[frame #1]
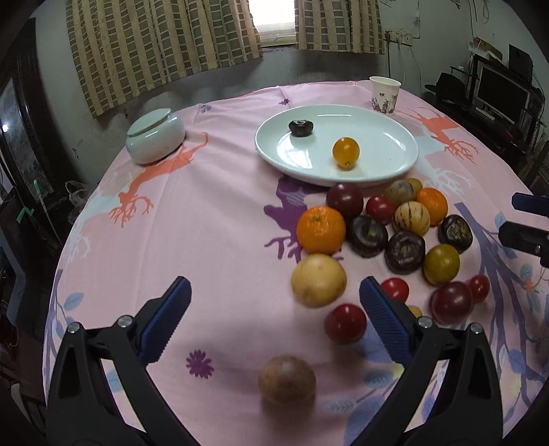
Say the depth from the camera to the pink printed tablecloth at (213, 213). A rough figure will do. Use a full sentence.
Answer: The camera's distance to the pink printed tablecloth at (213, 213) comes out to 25 cm.
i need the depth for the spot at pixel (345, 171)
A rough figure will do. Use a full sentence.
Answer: The spot at pixel (345, 171) has a depth from the camera of 27 cm.
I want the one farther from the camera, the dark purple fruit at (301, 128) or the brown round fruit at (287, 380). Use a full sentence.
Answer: For the dark purple fruit at (301, 128) versus the brown round fruit at (287, 380), the deeper object is the dark purple fruit.
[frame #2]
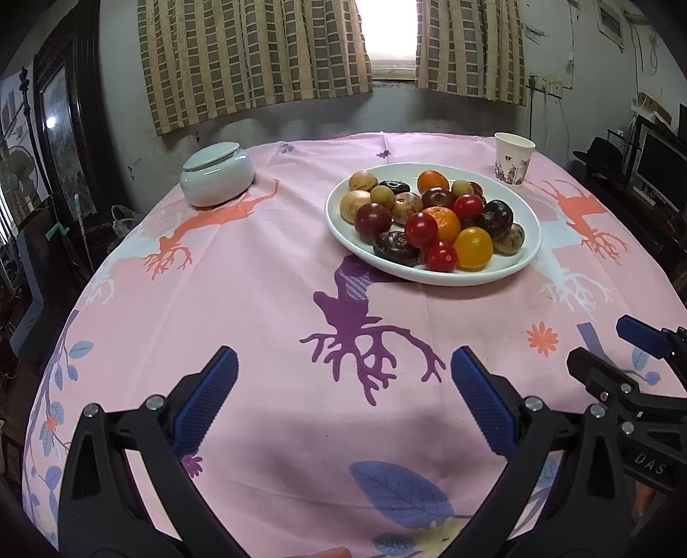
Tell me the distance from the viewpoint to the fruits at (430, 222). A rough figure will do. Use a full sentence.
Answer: The fruits at (430, 222) lie at roughly 22 cm from the camera.
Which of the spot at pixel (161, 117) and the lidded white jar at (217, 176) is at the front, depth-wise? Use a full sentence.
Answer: Of the spot at pixel (161, 117) and the lidded white jar at (217, 176), the shallower in depth is the lidded white jar at (217, 176).
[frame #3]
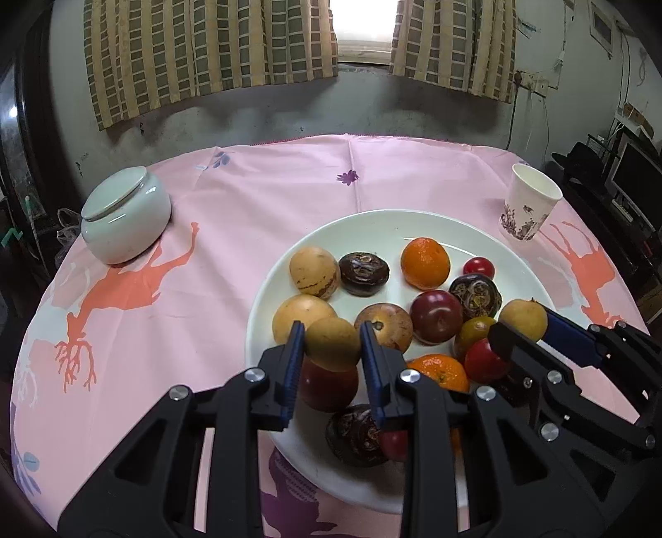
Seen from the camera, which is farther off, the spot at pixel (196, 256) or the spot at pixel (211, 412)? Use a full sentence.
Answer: From the camera's viewpoint, the farther of the spot at pixel (196, 256) and the spot at pixel (211, 412) is the spot at pixel (196, 256).
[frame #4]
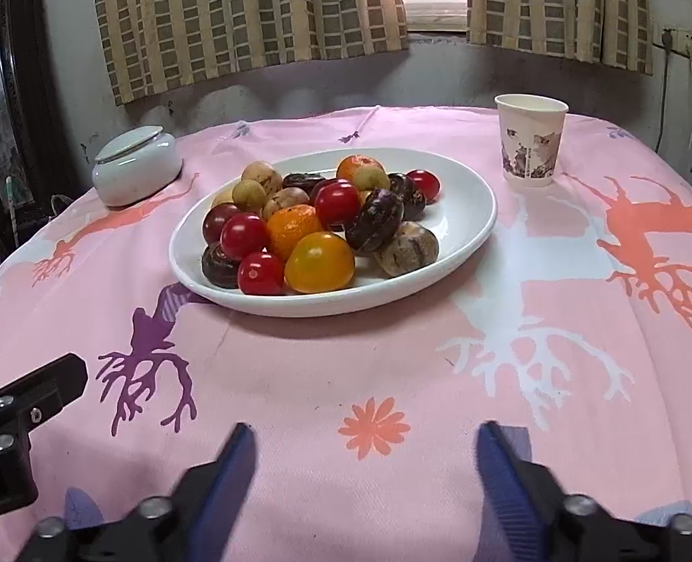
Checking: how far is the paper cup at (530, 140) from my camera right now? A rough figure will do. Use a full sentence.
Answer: The range from the camera to the paper cup at (530, 140) is 32 cm.
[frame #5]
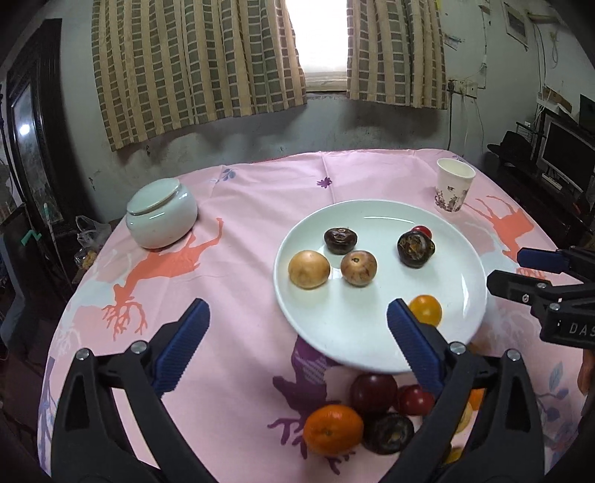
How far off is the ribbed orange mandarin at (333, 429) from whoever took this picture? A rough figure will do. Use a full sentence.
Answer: From the lens, the ribbed orange mandarin at (333, 429) is about 12 cm away.
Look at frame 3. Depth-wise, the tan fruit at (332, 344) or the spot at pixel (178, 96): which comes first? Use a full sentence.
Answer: Of the tan fruit at (332, 344) and the spot at pixel (178, 96), the lower depth value goes to the tan fruit at (332, 344).
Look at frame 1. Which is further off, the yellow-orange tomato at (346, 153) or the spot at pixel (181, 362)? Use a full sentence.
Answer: Ranking the yellow-orange tomato at (346, 153) and the spot at pixel (181, 362) by depth, the farther comes out as the yellow-orange tomato at (346, 153).
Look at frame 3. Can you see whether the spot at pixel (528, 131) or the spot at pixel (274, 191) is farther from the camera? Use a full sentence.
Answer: Seen from the camera, of the spot at pixel (528, 131) and the spot at pixel (274, 191) the further one is the spot at pixel (528, 131).
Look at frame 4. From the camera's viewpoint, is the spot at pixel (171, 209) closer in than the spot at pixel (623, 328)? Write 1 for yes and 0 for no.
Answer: 0
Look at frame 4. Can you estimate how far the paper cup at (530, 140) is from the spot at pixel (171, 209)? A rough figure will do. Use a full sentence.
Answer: The vector from the spot at pixel (171, 209) to the paper cup at (530, 140) has a length of 39 cm.
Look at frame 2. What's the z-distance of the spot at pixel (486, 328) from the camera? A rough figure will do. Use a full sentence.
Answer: Seen from the camera, the spot at pixel (486, 328) lies at a depth of 19 cm.
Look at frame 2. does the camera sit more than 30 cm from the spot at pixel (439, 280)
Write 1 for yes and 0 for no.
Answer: 0
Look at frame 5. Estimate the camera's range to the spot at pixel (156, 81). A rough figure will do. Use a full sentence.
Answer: The camera is separated from the spot at pixel (156, 81) by 65 cm.
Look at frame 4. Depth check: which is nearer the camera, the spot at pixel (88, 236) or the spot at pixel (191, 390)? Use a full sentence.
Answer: When the spot at pixel (88, 236) and the spot at pixel (191, 390) are compared by distance to the camera, the closer is the spot at pixel (191, 390).
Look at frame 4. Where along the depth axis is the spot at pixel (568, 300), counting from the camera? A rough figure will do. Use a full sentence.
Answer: The range from the camera to the spot at pixel (568, 300) is 22 cm.
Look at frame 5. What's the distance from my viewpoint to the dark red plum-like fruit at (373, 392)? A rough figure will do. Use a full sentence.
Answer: Looking through the camera, the dark red plum-like fruit at (373, 392) is about 14 cm away.
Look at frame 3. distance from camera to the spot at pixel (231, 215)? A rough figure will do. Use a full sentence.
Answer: From where the picture was taken, the spot at pixel (231, 215) is about 28 cm away.
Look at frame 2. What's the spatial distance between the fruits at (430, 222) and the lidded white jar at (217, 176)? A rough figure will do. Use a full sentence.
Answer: Measured point to point, the fruits at (430, 222) and the lidded white jar at (217, 176) are 33 cm apart.
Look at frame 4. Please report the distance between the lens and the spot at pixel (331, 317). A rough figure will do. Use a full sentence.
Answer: The spot at pixel (331, 317) lies at roughly 24 cm from the camera.
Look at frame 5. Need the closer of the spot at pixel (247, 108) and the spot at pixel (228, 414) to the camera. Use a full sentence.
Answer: Out of the spot at pixel (247, 108) and the spot at pixel (228, 414), closest to the camera is the spot at pixel (228, 414).
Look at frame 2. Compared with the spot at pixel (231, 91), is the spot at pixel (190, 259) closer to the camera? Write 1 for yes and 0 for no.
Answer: 1
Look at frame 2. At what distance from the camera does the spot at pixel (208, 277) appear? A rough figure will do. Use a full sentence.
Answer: The spot at pixel (208, 277) lies at roughly 27 cm from the camera.
